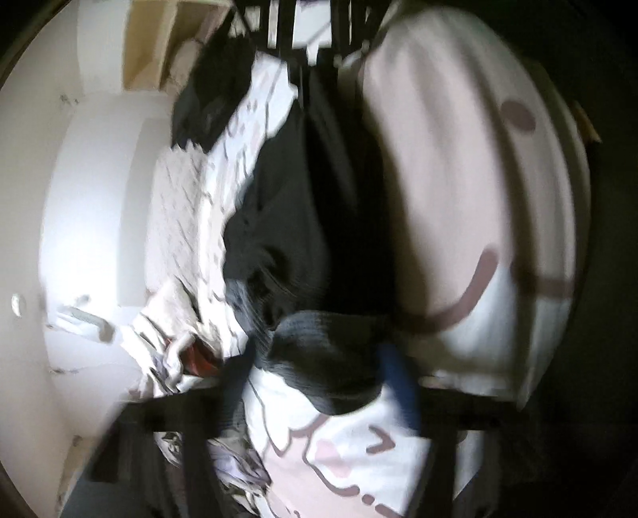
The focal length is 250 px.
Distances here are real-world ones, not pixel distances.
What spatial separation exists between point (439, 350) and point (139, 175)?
1.527 m

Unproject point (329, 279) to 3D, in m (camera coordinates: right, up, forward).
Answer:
(0.007, -0.004, 0.120)

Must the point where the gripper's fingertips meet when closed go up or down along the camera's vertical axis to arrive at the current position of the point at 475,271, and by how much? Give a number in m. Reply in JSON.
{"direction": "up", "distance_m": 0.035}

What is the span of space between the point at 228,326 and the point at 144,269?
3.123 ft

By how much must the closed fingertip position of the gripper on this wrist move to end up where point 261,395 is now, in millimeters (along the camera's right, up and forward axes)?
(-84, -153, 206)

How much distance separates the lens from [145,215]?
3.527ft

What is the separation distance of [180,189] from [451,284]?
3.068 ft

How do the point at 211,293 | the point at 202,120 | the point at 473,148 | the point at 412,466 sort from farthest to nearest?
the point at 211,293 > the point at 202,120 > the point at 412,466 > the point at 473,148

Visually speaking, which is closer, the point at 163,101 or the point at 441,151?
the point at 441,151

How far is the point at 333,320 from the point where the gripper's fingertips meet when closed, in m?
0.026

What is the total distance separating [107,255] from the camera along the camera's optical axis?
37.59 inches

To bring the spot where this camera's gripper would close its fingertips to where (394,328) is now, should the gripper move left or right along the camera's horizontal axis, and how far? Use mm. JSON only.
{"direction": "right", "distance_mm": 46}

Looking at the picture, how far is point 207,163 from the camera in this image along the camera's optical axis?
0.717 meters

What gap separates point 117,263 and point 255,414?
3.847 feet

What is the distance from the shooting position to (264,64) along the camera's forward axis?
342 millimetres

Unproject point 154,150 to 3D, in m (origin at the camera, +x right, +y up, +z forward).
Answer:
(-0.946, 0.714, 1.076)

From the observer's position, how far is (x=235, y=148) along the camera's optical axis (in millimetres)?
452

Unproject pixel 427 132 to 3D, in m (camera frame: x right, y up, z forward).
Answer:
(0.064, 0.080, 0.114)

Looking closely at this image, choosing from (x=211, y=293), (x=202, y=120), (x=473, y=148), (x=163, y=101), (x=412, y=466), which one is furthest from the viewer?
(x=163, y=101)

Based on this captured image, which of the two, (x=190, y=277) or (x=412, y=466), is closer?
(x=412, y=466)

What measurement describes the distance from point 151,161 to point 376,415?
1.545 meters

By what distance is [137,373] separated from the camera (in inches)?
40.03

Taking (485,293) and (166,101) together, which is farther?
(166,101)

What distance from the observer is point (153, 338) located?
2.162ft

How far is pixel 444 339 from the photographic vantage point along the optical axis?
0.113m

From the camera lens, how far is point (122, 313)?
0.996m

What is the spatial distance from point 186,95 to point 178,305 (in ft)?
2.104
